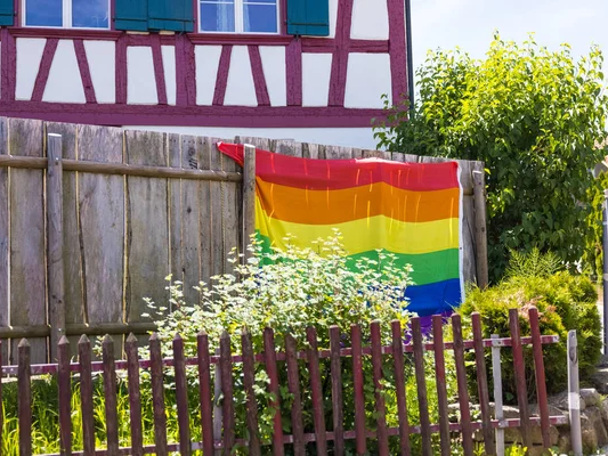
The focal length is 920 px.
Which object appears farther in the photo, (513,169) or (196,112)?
(196,112)

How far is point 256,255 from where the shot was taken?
7345 mm

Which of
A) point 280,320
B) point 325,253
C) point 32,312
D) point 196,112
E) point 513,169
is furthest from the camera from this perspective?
point 196,112

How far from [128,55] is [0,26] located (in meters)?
1.66

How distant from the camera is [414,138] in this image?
10416 mm

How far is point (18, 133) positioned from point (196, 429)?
2570 mm

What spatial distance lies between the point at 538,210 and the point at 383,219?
2192 millimetres

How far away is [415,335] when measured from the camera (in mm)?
5212

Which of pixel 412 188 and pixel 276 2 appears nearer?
pixel 412 188

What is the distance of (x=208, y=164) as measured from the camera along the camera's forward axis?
7386mm

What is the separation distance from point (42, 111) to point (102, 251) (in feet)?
19.1

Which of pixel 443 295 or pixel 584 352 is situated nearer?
pixel 584 352

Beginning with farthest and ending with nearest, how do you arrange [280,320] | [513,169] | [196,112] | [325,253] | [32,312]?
[196,112] > [513,169] > [325,253] > [32,312] > [280,320]

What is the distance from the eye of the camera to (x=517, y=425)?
18.7 feet

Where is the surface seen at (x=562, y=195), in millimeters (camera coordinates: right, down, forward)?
(2753, -346, 9722)

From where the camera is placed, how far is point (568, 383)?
605cm

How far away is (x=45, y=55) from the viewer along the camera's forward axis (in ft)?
39.4

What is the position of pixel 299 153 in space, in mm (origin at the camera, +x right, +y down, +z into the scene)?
(-40, -660, 8086)

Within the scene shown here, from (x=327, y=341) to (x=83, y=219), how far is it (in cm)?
245

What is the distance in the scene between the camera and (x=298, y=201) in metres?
7.89

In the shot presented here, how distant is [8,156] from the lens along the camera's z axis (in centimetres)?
634

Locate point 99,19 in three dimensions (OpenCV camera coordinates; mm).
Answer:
(-2723, -2777, 12223)

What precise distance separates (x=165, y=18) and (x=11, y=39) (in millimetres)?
2014
